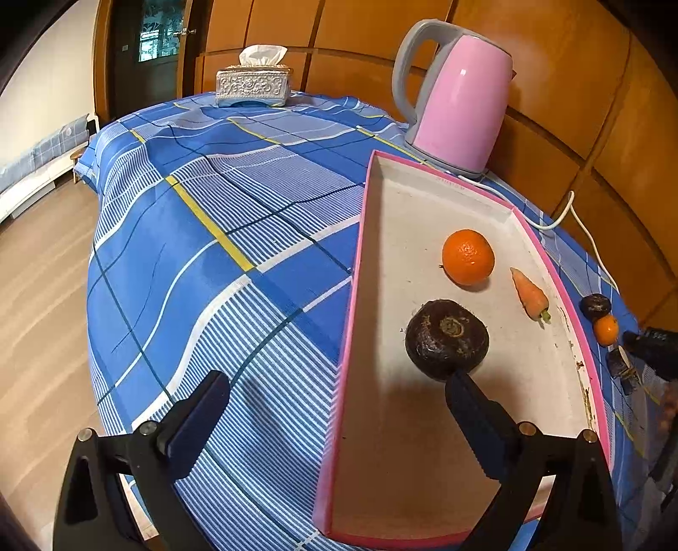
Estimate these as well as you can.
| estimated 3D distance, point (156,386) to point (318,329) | 124 millimeters. |
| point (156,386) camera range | 139 millimeters. |
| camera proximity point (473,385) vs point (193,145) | Point (473,385). |
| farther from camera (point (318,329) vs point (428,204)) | Point (428,204). |
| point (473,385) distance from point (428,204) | 205 millimeters. |
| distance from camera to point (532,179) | 385 millimeters. |
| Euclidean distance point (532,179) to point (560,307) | 397 millimeters. |
